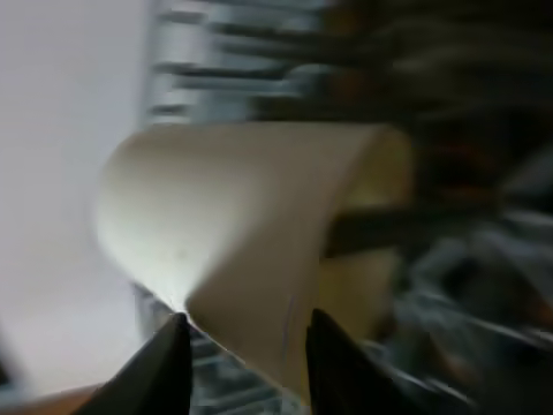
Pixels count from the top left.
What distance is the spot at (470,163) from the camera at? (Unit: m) 0.146 m
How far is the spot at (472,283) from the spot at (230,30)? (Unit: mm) 220 mm
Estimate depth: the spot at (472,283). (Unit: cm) 14.6 cm
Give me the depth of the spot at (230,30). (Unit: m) 0.263 m
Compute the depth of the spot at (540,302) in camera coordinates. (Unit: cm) 12.8 cm
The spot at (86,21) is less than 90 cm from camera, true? yes
